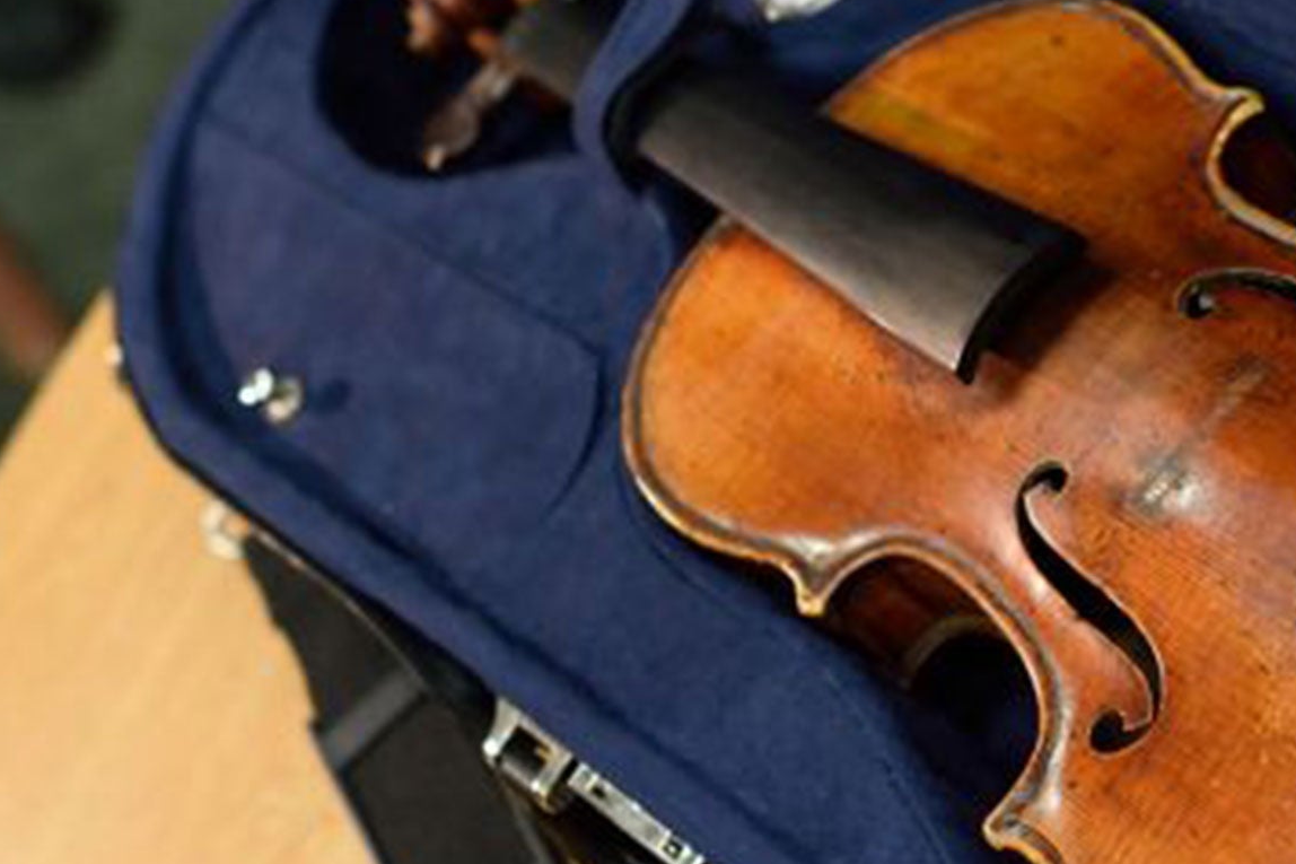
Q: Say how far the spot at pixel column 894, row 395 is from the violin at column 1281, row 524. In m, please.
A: about 0.149 m
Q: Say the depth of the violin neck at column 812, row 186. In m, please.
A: about 0.994 m
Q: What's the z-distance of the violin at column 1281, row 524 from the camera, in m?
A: about 0.894 m
